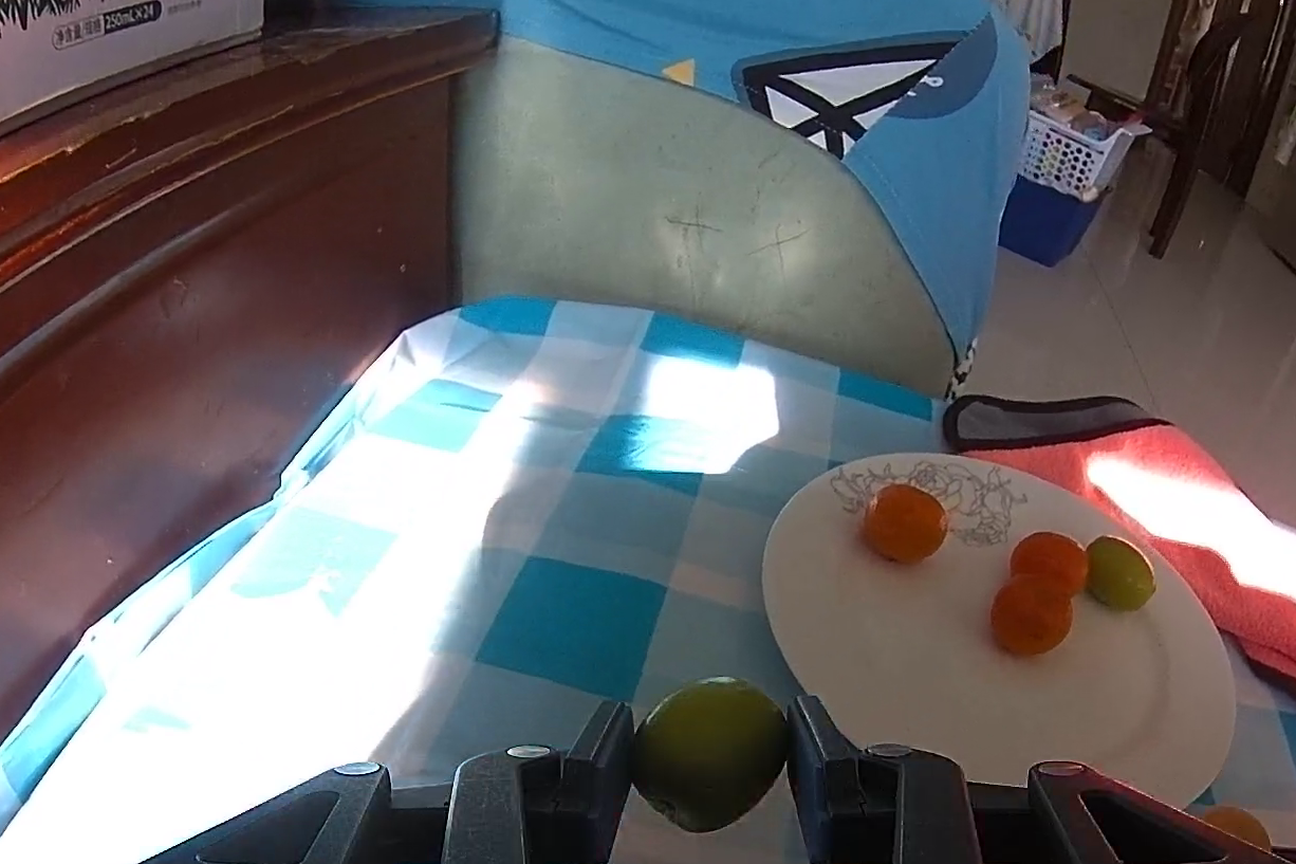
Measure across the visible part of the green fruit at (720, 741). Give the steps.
True size ≈ 2.9 cm
Edges: (655, 807), (767, 695)
Size in pixels = √((767 - 655)² + (807 - 695)²) = 158 px
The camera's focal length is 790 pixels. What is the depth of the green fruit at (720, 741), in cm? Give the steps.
Depth = focal length × true size / size in pixels = 790 × 2.9 / 158 = 14.5 cm
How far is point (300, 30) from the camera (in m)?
0.283
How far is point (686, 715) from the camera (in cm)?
13.9
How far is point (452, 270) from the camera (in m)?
0.451
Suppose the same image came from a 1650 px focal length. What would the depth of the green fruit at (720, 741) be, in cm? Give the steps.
Depth = focal length × true size / size in pixels = 1650 × 2.9 / 158 = 30.3 cm
